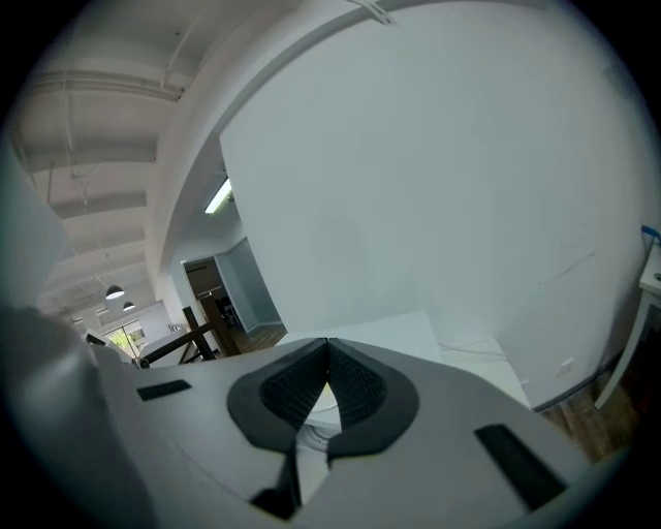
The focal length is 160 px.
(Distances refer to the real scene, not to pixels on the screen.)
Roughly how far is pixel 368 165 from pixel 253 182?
0.51m

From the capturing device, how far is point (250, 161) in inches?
23.61

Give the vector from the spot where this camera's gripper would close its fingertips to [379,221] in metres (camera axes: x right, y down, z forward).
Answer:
(0.158, -0.181, 0.339)

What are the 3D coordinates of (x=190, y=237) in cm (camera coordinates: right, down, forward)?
(-342.2, -67.1, 308.1)

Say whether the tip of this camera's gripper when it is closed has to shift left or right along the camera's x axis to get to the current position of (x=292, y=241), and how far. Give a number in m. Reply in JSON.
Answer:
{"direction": "left", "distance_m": 0.135}

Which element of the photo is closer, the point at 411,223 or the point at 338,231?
the point at 411,223

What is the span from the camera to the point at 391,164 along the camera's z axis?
0.39 metres

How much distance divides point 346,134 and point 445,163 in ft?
1.02

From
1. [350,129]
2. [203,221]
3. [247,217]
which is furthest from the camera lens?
[203,221]

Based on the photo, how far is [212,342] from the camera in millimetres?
2698

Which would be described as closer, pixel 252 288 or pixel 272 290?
pixel 272 290

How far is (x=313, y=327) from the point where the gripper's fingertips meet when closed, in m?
0.61

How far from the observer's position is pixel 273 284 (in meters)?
0.71

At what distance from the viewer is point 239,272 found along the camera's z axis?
3.92 m

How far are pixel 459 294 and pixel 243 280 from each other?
176.07 inches

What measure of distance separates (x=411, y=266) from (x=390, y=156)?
1.079 ft

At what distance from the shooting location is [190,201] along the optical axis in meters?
1.12

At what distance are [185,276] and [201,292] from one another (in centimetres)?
61.2

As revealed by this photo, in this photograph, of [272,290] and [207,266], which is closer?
[272,290]

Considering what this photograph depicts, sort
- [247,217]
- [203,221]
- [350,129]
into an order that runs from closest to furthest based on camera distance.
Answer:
[350,129]
[247,217]
[203,221]

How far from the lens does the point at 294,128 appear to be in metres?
0.47

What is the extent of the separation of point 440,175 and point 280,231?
23.02 inches

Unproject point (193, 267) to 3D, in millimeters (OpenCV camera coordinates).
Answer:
(-3517, 74, 3307)

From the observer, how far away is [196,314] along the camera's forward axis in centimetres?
298.1

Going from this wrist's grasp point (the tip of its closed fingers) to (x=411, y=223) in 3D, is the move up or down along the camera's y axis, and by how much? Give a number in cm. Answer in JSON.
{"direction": "up", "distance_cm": 16.9}

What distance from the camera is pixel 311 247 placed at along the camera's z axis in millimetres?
569

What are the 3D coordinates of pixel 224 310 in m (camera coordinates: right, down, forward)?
(-3.126, 1.387, 4.067)
